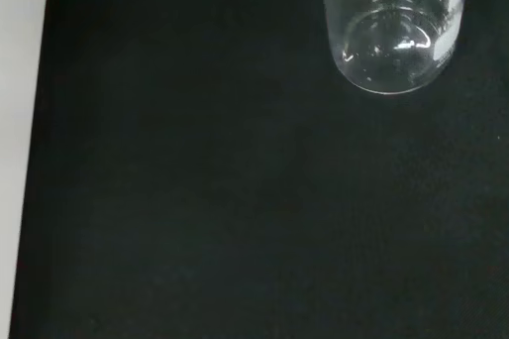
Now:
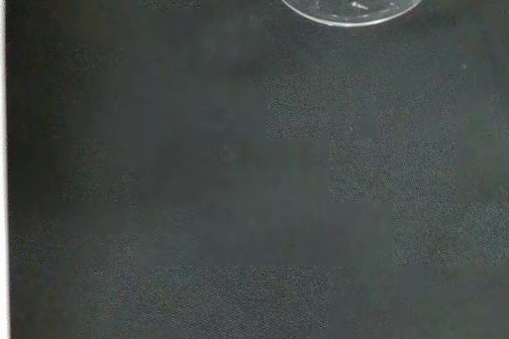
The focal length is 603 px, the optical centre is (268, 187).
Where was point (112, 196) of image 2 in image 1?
[122, 119]
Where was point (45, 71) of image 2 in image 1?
[78, 12]
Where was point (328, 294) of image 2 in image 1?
[298, 211]
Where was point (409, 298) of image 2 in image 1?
[372, 219]
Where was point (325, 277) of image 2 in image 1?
[298, 196]
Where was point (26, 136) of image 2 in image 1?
[57, 66]
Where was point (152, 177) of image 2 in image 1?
[157, 104]
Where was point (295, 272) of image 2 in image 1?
[272, 190]
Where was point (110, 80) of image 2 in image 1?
[131, 20]
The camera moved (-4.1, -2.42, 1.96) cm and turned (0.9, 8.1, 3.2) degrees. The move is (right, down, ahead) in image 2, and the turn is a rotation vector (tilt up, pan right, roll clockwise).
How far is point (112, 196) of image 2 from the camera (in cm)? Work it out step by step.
In image 1: (122, 119)
Lens distortion: small
With the camera's turn undone = (122, 119) rotated by (-0.9, -8.1, -3.2) degrees = (25, 137)
Disparity in x = 25 - 112 = -87 px
Pixels from centre = 25 - 268 = -243 px
Depth = (focal length * move right - pixels from centre * move ahead) / disparity = (603 * (-4.1) - (-243) * 1.96) / (-87) = (-2472.3 - (-476.28)) / (-87) = -1996.02 / (-87) = 22.9 cm
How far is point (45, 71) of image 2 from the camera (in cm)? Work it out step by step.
In image 1: (78, 12)
Lens distortion: small
With the camera's turn undone = (78, 12) rotated by (-0.9, -8.1, -3.2) degrees = (-30, 26)
Disparity in x = -30 - 45 = -75 px
Pixels from centre = -30 - 268 = -298 px
Depth = (focal length * move right - pixels from centre * move ahead) / disparity = (603 * (-4.1) - (-298) * 1.96) / (-75) = (-2472.3 - (-584.08)) / (-75) = -1888.22 / (-75) = 25.2 cm
